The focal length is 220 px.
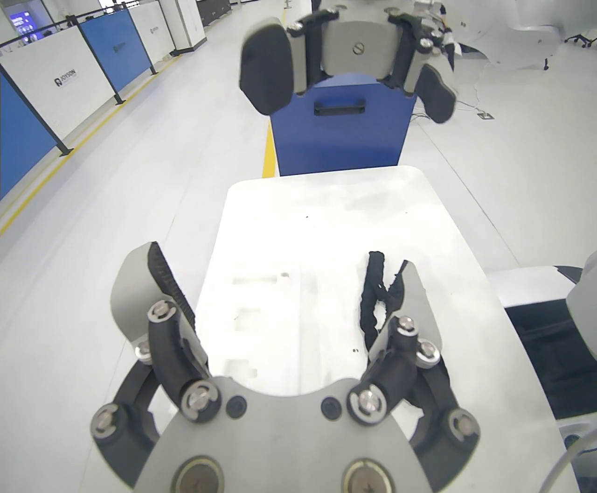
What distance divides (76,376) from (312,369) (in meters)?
1.300

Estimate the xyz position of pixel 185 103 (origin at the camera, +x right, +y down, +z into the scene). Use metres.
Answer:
(-1.313, -1.919, 2.841)

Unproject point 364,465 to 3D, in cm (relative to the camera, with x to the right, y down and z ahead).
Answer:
(1.7, 4.7, 4.6)

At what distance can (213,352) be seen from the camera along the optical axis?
0.378 metres

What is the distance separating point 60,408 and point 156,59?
559.6 centimetres

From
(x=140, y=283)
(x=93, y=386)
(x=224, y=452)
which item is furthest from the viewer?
(x=93, y=386)

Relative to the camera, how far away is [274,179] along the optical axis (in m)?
0.719

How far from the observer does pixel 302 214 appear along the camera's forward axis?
60.5cm

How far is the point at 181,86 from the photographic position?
3.320 metres

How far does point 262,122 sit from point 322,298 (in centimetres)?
231.4

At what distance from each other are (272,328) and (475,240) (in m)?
1.354

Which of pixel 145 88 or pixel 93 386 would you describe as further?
pixel 145 88

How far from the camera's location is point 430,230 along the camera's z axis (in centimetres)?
52.3

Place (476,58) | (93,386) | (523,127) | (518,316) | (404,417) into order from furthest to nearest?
(476,58) > (523,127) > (93,386) > (518,316) > (404,417)

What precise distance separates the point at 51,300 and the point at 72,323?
30.0 cm

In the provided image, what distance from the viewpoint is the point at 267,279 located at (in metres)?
0.460

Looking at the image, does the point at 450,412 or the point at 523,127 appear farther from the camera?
the point at 523,127

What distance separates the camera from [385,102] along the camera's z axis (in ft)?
1.917

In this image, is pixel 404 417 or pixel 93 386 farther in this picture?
pixel 93 386

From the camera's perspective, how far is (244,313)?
42.0 centimetres

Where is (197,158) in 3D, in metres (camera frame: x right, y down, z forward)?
(-0.807, -0.841, 2.011)

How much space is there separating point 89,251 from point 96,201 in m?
0.593

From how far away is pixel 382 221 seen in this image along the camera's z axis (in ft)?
1.839
